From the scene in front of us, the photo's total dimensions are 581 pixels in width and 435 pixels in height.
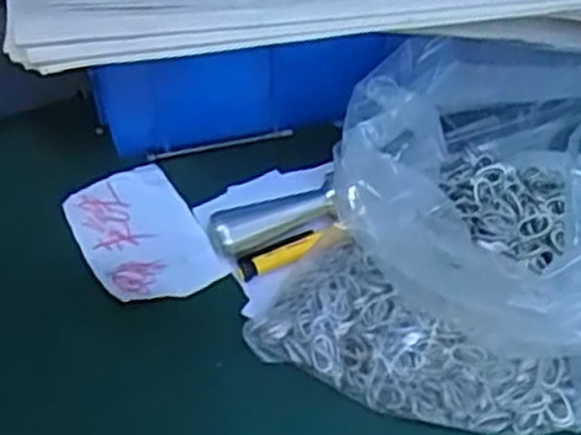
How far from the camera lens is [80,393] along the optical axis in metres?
0.371

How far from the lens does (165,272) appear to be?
0.388 meters

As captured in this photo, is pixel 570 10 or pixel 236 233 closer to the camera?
pixel 570 10

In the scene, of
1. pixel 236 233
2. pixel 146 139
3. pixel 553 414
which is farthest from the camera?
pixel 146 139

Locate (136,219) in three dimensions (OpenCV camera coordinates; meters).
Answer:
(-0.072, 0.001, 0.405)

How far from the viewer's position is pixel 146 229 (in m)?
0.402

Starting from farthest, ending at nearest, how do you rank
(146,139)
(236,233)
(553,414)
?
(146,139) > (236,233) > (553,414)

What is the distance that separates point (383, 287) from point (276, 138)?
0.117 m

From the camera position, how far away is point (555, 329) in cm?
29.7

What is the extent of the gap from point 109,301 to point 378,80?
15.3 centimetres

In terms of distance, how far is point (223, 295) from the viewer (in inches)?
15.25

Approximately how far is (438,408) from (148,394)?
0.398ft

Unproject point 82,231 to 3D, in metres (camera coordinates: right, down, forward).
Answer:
(-0.097, 0.006, 0.401)

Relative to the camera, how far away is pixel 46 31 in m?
0.334

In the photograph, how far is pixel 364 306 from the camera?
14.06 inches

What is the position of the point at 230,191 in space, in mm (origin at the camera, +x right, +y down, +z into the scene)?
(-29, -13, 411)

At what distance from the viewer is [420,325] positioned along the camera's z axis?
34.8 centimetres

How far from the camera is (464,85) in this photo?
384mm

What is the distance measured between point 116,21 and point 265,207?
0.356 feet

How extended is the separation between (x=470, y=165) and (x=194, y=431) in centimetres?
16.9

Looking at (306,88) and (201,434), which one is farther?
(306,88)

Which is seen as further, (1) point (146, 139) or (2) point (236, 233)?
(1) point (146, 139)

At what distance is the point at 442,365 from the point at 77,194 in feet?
0.620
